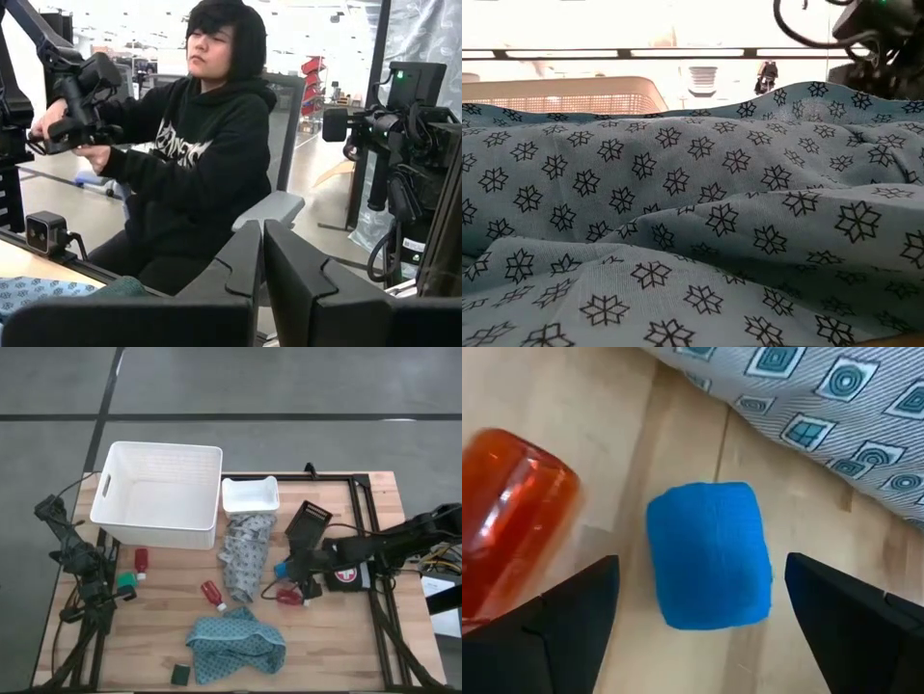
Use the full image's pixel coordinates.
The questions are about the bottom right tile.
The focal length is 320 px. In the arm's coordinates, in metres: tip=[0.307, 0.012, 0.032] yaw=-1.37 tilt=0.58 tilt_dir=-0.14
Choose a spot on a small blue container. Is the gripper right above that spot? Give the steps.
Small blue container: at (709, 555)
Where the gripper would land: (707, 572)
Error right in the picture ≈ 0.000 m
Error up in the picture ≈ 0.006 m
Picture right, in the arm's axes = (cos(yaw), sin(yaw)) = (cos(-1.37), sin(-1.37)) = (0.199, -0.980)
Picture up, in the arm's axes = (-sin(yaw), cos(yaw)) = (0.980, 0.199)
Move = error right × picture right + error up × picture up = 0.000 × (0.199, -0.980) + 0.006 × (0.980, 0.199) = (0.006, 0.001) m
Target = tip + move = (0.307, 0.012) + (0.006, 0.001) = (0.313, 0.013) m
Distance to move = √(0.006² + 0.001²) = 0.006 m
Lined up (within 0.02 m)? 0.006 < 0.02, so yes
